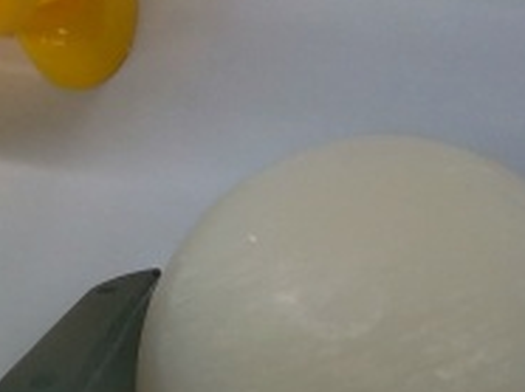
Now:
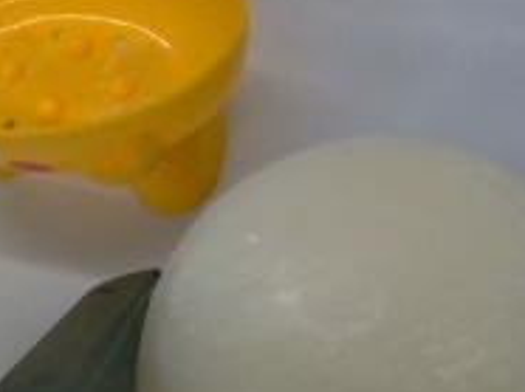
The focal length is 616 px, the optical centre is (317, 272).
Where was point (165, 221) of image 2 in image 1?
[72, 98]
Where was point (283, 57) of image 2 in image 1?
out of view
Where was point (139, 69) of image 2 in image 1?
out of view
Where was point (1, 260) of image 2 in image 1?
out of view
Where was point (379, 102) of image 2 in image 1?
out of view
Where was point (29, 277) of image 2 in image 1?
out of view
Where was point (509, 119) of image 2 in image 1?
out of view
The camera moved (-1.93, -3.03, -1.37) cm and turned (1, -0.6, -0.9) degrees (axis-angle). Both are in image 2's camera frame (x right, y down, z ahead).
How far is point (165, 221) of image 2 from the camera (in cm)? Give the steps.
In image 1: (72, 98)
Lens distortion: small
Corrected for the turn = (72, 98) rotated by (-1, 0.6, 0.9) degrees = (83, 106)
Parallax in y = 106 - 221 = -115 px
Pixels from centre = 106 - 272 = -166 px
Depth = (focal length * move down - pixels from centre * move ahead) / parallax = (616 * (-3.03) - (-166) * (-1.37)) / (-115) = (-1866.48 - 227.42) / (-115) = -2093.9 / (-115) = 18.2 cm
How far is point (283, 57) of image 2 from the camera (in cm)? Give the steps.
In image 1: out of view, so can't triangulate
Estimated depth ~ 19.3 cm
